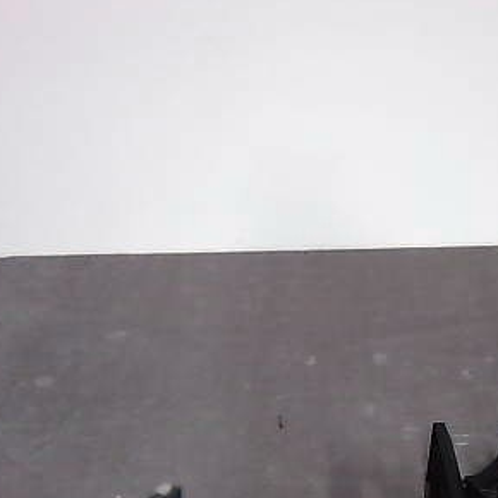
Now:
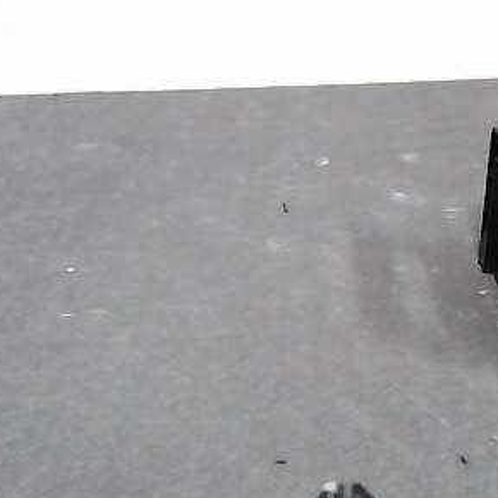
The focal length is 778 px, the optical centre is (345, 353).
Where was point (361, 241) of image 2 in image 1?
[338, 467]
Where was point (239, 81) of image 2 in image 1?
[242, 245]
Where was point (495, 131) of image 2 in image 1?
[435, 426]
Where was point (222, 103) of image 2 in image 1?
[228, 276]
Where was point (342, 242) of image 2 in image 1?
[323, 468]
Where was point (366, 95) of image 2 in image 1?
[348, 267]
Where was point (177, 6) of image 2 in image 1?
[191, 190]
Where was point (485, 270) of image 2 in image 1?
out of view
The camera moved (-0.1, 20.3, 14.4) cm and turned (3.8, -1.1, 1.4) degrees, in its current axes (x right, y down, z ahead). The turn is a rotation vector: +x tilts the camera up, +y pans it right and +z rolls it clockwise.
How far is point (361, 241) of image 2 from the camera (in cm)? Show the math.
Same point in image 1: (338, 467)
Lens distortion: small
With the camera's turn undone = (338, 467) rotated by (-3.8, 1.1, -1.4) degrees = (356, 520)
Parallax in y = 520 - 241 = 279 px
Pixels from centre = 520 - 353 = 167 px
Depth = (focal length * move down - pixels from centre * move ahead) / parallax = (778 * 20.3 - 167 * 14.4) / 279 = (15793.4 - 2404.8) / 279 = 13388.6 / 279 = 48.0 cm
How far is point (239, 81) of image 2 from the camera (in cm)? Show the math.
Same point in image 1: (242, 245)
Lens distortion: small
With the camera's turn undone = (242, 245) rotated by (-3.8, 1.1, -1.4) degrees = (256, 300)
Parallax in y = 300 - 81 = 219 px
Pixels from centre = 300 - 353 = -53 px
Depth = (focal length * move down - pixels from centre * move ahead) / parallax = (778 * 20.3 - (-53) * 14.4) / 219 = (15793.4 - (-763.2)) / 219 = 16556.6 / 219 = 75.6 cm
